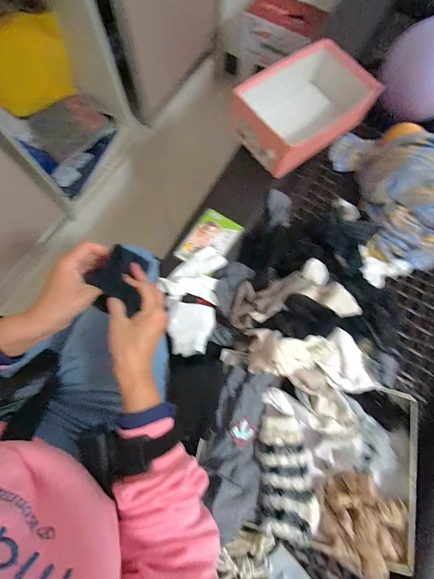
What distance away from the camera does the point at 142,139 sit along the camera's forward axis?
3.789 ft

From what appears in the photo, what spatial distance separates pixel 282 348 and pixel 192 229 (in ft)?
0.991

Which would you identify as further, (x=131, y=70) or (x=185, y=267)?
(x=131, y=70)

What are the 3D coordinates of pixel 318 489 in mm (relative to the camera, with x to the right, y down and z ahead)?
(180, 353, 447)

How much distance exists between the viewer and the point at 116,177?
3.771 ft

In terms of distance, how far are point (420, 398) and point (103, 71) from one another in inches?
63.64

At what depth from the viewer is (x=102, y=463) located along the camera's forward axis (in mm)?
300

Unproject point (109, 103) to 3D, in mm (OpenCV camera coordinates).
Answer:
(-518, -897, 1222)

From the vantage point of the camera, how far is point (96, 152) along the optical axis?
116.0 cm

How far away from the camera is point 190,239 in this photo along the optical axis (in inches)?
20.94

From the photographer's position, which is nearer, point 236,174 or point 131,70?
point 236,174

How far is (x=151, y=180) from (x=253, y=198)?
76.3cm

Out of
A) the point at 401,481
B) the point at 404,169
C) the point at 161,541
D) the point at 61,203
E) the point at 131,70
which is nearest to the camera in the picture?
the point at 161,541

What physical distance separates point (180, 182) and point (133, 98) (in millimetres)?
506

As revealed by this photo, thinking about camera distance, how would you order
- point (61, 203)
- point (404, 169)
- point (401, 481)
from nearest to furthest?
point (401, 481), point (404, 169), point (61, 203)

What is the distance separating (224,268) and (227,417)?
0.934 ft

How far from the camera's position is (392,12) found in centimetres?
78.8

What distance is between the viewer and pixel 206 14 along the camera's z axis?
1054 millimetres

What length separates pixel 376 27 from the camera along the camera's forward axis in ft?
2.717

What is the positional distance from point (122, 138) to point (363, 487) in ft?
4.678

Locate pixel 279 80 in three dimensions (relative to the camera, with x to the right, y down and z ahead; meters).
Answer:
(0.143, -0.480, 0.582)

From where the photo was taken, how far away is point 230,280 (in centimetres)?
50.9

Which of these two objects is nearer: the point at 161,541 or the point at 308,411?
the point at 161,541
